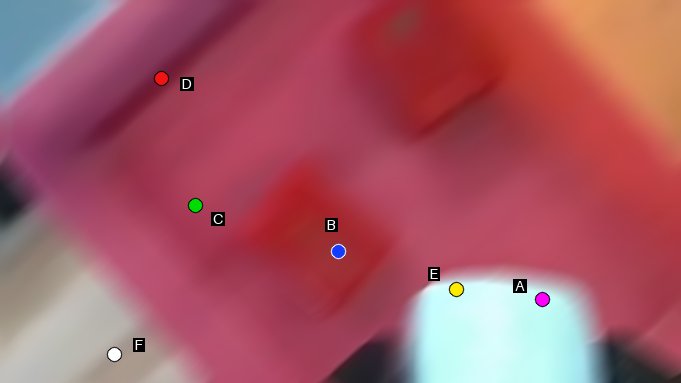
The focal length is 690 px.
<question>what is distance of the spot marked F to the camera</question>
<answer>32.0 cm</answer>
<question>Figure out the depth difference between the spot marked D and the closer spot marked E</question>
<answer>22.9 cm</answer>
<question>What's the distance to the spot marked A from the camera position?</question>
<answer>9.3 cm</answer>
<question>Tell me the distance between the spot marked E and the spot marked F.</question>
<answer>26.0 cm</answer>
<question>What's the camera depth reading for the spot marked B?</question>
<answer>28.8 cm</answer>
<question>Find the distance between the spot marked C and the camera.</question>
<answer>32.2 cm</answer>
